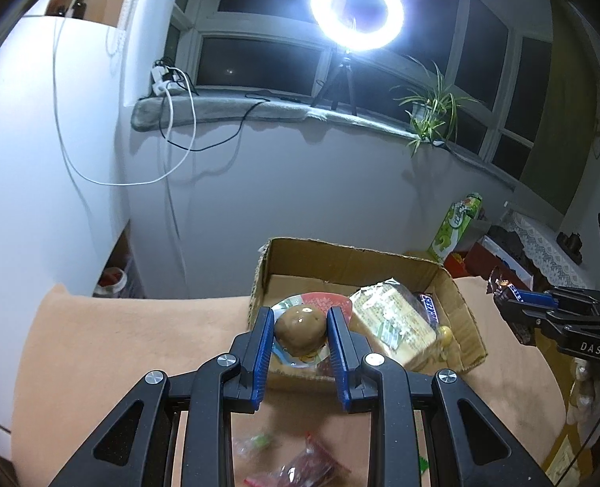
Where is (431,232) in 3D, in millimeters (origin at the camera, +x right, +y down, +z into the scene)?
(537, -50, 893)

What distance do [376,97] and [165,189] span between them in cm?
128.8

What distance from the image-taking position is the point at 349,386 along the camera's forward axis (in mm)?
67

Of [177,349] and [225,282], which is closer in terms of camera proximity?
[177,349]

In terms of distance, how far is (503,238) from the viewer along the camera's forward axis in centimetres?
84.9

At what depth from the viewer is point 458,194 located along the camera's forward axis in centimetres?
79.9

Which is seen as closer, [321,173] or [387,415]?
[387,415]

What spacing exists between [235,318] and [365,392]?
221mm

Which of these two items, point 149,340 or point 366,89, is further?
point 366,89

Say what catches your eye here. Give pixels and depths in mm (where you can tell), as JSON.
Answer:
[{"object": "packed brown egg", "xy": [300, 332], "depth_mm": 105}, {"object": "open cardboard box", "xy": [344, 261], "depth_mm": 314}, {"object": "peach cloth", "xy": [127, 336], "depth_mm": 202}, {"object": "green carton", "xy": [458, 225], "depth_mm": 798}, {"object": "pale green-yellow packet", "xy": [391, 320], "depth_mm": 248}, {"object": "small clear candy", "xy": [257, 442]}]

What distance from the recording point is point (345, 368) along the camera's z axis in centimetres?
7.3

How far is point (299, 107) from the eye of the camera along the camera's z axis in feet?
1.70

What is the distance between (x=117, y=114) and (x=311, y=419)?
2.231ft

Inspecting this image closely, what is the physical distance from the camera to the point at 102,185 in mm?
391

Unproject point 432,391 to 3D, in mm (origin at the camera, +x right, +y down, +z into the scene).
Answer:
(43, 48, 60)

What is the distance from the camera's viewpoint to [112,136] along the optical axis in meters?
0.40

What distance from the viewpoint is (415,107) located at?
660 millimetres

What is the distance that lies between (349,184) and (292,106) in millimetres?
278
